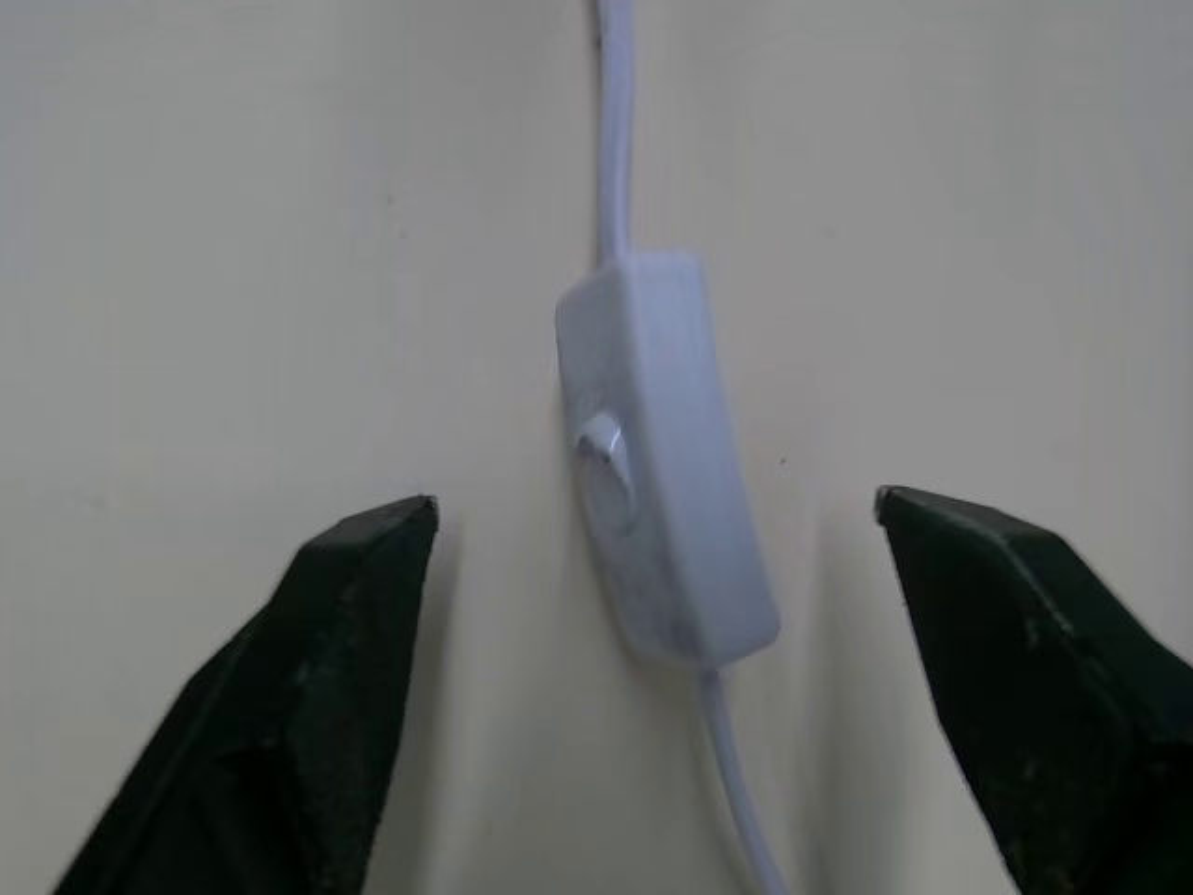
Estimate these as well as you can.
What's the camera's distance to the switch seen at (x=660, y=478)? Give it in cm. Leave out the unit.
9.6
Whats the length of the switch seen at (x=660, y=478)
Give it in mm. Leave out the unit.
56
